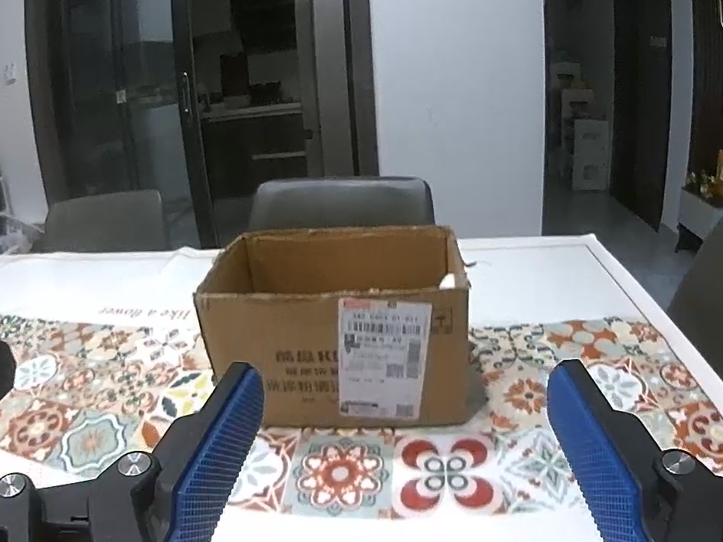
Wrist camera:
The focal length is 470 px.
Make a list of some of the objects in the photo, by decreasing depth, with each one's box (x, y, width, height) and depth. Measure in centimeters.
1. white storage box: [572, 118, 38, 73]; 340.9 cm
2. gray chair: [33, 190, 136, 63]; 90.8 cm
3. gray chair: [248, 177, 187, 53]; 89.1 cm
4. brown cardboard box: [195, 227, 275, 200]; 36.4 cm

